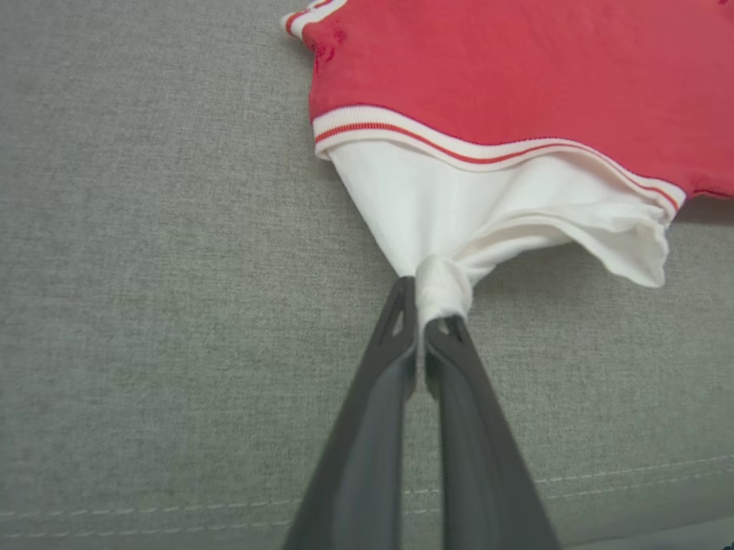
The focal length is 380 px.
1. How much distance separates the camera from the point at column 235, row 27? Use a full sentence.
The camera depth at the point at column 235, row 27 is 7.3 in.
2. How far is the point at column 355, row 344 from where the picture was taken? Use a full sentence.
The point at column 355, row 344 lies at roughly 5.3 in from the camera.
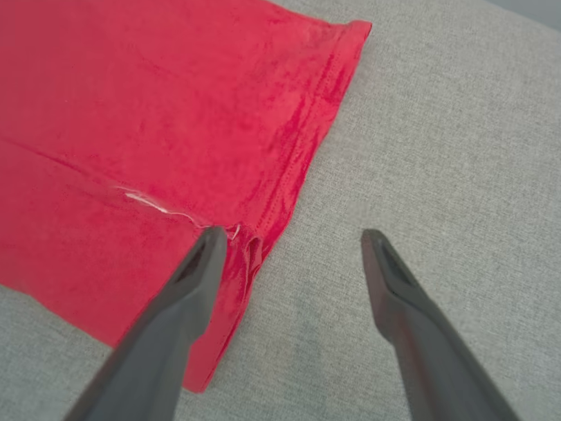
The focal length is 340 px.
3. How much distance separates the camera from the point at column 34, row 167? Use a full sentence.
The camera depth at the point at column 34, row 167 is 8.0 in.
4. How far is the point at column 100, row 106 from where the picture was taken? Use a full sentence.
The point at column 100, row 106 lies at roughly 8.5 in from the camera.
